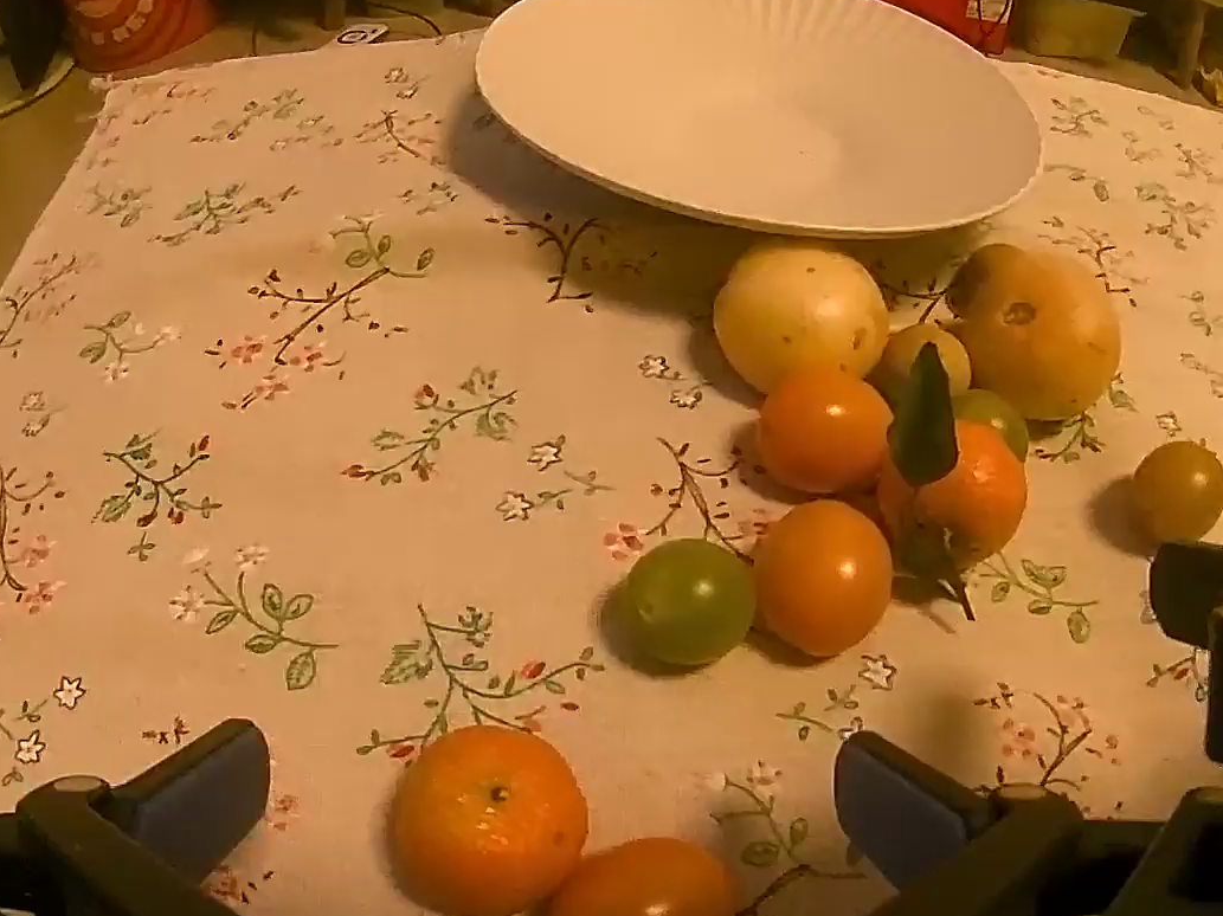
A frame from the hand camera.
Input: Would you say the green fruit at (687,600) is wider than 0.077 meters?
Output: No
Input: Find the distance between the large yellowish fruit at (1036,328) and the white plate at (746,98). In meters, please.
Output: 0.176
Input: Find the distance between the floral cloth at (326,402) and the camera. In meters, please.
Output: 0.250
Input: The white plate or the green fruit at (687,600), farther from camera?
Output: white plate
